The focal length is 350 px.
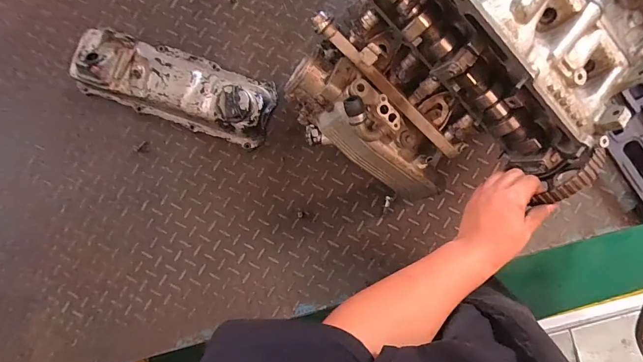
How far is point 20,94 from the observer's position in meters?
0.737

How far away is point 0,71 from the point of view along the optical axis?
73.1cm

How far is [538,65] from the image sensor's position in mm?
399

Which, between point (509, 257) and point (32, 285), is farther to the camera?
point (32, 285)

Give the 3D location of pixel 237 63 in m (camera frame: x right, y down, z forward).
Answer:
(-0.172, -0.240, 0.712)

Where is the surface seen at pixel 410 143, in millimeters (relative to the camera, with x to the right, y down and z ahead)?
(136, -58, 526)

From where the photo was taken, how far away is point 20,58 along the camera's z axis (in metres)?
0.738

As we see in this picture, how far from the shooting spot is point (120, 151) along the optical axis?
2.402 feet

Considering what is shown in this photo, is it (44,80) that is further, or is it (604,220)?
(44,80)

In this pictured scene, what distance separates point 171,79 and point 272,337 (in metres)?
0.551

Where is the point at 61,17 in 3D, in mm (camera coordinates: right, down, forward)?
(-544, -342, 735)

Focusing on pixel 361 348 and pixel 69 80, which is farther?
pixel 69 80

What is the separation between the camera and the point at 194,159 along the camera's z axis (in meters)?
0.712

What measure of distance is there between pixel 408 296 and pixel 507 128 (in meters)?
0.271

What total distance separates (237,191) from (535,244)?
59.4cm

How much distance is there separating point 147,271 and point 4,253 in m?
0.357

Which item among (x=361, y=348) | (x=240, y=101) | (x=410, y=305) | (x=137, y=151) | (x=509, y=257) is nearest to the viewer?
(x=361, y=348)

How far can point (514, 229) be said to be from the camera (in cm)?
43.0

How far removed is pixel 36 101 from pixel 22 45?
0.119m

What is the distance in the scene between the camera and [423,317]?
377 mm

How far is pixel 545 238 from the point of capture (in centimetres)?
66.2

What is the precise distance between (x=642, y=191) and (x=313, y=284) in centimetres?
62.1

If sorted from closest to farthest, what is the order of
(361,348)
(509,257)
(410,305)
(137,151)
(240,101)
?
1. (361,348)
2. (410,305)
3. (509,257)
4. (240,101)
5. (137,151)
